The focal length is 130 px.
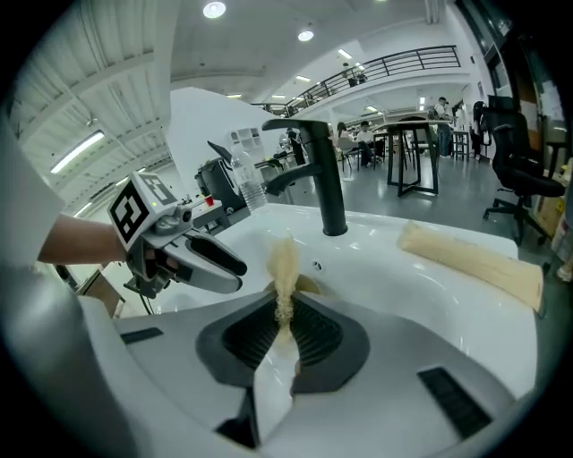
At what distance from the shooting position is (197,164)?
2.532m

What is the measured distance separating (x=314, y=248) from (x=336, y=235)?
0.044m

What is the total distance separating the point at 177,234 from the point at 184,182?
309.6 cm

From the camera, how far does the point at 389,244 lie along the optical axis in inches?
6.46

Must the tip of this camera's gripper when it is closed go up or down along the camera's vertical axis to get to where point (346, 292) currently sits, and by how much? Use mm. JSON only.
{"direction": "down", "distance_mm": 39}

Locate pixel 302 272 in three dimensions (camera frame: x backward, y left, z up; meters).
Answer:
(-0.239, -0.029, -0.084)

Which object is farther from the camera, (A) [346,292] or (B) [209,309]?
(A) [346,292]

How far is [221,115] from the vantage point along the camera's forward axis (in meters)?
2.783

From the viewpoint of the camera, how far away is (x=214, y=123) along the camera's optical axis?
2688mm

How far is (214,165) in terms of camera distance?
2.189m

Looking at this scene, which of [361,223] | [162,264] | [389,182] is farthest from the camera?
[389,182]

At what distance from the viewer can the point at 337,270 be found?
192mm

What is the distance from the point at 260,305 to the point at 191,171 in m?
3.350

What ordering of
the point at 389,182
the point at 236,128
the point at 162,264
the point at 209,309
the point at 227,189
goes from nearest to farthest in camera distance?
1. the point at 209,309
2. the point at 162,264
3. the point at 389,182
4. the point at 227,189
5. the point at 236,128

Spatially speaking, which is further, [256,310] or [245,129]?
[245,129]

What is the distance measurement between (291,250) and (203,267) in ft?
0.351

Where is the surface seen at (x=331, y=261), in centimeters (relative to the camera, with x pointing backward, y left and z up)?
(-20.4, -7.1, -5.6)

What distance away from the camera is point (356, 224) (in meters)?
0.227

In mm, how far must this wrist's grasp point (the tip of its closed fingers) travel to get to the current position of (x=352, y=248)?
140

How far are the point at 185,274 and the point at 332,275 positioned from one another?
0.658ft

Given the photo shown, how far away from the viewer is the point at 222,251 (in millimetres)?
209

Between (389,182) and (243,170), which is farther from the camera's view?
(389,182)

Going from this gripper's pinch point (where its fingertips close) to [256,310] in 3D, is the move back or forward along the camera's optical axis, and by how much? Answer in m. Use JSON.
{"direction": "back", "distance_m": 0.028}

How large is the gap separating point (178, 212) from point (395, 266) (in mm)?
298

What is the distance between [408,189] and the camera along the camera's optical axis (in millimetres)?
1212

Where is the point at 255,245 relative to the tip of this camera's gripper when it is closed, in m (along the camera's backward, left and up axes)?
(-0.223, 0.070, 0.005)

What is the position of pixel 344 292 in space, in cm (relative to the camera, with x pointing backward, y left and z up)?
(-17.1, -8.2, -9.3)
